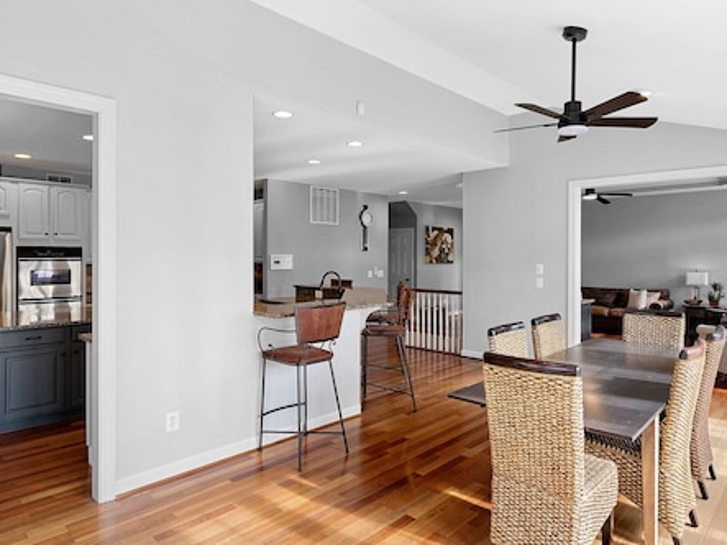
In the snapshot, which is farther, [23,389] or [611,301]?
[611,301]

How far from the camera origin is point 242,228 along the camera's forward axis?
3.54 meters

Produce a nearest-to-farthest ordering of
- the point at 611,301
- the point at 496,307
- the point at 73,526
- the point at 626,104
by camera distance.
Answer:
the point at 73,526 → the point at 626,104 → the point at 496,307 → the point at 611,301

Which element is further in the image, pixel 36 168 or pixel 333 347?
pixel 36 168

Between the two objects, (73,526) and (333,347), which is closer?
(73,526)

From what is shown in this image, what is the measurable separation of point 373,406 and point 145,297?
2.42 m

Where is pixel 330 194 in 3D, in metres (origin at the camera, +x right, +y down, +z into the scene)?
(-0.50, -1.21, 7.94)

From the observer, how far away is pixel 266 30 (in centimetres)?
356

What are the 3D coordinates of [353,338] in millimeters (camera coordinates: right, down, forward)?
(-81, 553, 4417)

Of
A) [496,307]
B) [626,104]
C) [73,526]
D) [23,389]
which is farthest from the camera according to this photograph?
[496,307]

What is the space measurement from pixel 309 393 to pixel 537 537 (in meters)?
2.25

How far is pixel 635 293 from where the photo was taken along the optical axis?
27.5 ft

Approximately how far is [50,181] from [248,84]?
4443 mm

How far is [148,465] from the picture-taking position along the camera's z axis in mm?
3138

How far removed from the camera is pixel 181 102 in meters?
3.17

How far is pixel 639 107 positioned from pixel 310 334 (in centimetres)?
356

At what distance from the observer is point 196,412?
3.36 meters

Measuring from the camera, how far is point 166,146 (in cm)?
312

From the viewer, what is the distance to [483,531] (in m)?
2.65

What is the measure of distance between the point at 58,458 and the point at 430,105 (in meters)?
4.18

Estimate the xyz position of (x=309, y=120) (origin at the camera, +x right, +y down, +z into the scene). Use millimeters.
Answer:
(-436, -1229, 4145)

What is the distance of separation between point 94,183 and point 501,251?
4788 millimetres

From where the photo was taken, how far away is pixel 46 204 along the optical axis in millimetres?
6328
